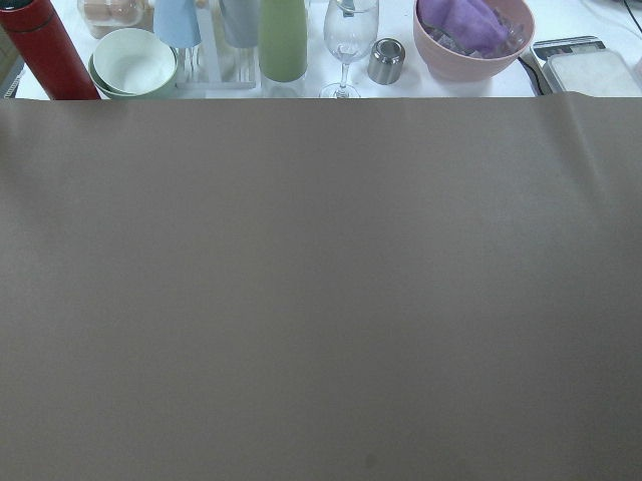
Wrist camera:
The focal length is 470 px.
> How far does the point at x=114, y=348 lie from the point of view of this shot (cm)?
48.6 cm
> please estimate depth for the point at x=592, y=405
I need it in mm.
495 mm
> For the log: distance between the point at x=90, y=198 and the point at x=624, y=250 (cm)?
65.3 cm
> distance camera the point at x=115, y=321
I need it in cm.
49.8 cm
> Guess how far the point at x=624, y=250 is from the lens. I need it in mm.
575 mm
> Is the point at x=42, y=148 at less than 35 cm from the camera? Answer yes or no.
no
